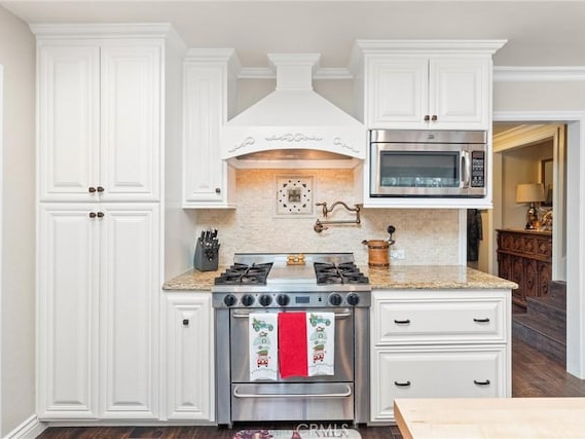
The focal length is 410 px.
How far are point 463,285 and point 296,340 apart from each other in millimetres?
1043

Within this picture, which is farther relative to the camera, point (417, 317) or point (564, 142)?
point (564, 142)

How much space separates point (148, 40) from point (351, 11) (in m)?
1.21

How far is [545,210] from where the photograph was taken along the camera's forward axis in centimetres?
583

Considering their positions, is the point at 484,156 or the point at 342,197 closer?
the point at 484,156

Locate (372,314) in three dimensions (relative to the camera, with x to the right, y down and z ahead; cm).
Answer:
(48, 57, 246)

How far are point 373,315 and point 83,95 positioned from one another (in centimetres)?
218

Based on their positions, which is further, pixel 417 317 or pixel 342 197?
pixel 342 197

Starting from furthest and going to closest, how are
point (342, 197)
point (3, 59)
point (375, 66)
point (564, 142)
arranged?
point (564, 142) > point (342, 197) > point (375, 66) > point (3, 59)

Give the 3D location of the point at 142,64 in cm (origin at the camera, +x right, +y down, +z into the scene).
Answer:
(-90, -93, 249)

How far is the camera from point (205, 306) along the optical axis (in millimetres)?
2475

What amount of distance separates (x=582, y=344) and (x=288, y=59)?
3.17m

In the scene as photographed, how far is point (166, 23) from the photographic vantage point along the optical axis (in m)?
2.42

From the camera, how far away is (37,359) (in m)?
2.48

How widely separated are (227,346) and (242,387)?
0.84ft

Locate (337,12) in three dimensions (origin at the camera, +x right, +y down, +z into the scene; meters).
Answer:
(0.25, -1.13, 2.26)

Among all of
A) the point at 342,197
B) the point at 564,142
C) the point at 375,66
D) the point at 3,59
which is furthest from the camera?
the point at 564,142

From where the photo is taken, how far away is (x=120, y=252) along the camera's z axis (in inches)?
97.8

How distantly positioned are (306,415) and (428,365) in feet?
2.58

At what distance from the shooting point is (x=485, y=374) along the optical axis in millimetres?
2449

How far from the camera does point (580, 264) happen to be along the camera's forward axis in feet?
10.6

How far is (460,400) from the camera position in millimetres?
1084

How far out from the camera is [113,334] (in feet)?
8.15
